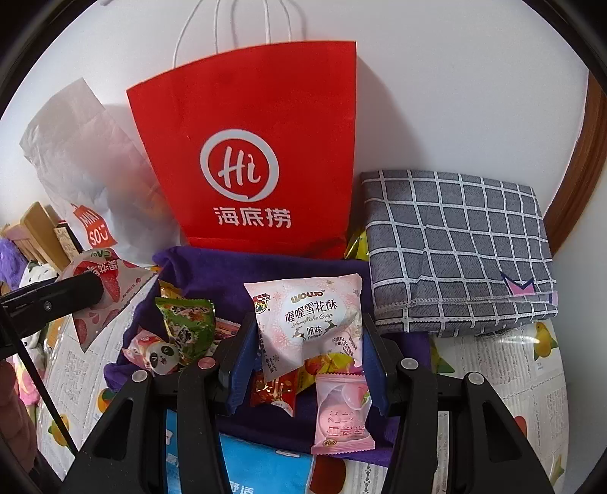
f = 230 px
Prompt: Which is closer to the camera if you compare the pink WOWO snowflake crisp packet seen at (x=309, y=323) and the folded grey checked cloth seen at (x=458, y=250)?
A) the folded grey checked cloth
B) the pink WOWO snowflake crisp packet
Response: B

Prompt: Which is closer to the camera if you compare the point at (x=248, y=97) and the point at (x=461, y=195)?
A) the point at (x=248, y=97)
B) the point at (x=461, y=195)
Response: A

Prompt: Which is closer to the camera if you compare the point at (x=332, y=96) and the point at (x=435, y=165)?
A) the point at (x=435, y=165)
B) the point at (x=332, y=96)
Response: B

Prompt: Which is closer to the camera if you compare the point at (x=483, y=130) and the point at (x=476, y=171)?
A) the point at (x=483, y=130)
B) the point at (x=476, y=171)
Response: A

Prompt: Estimate the distance that separates the point at (x=445, y=131) and the folded grey checked cloth seen at (x=458, y=250).
A) 107 millimetres
B) 168 millimetres
Response: B

Prompt: distance camera the point at (x=445, y=131)
A) 139 millimetres
B) 77 millimetres
C) 42 millimetres
D) 251 millimetres
Response: D

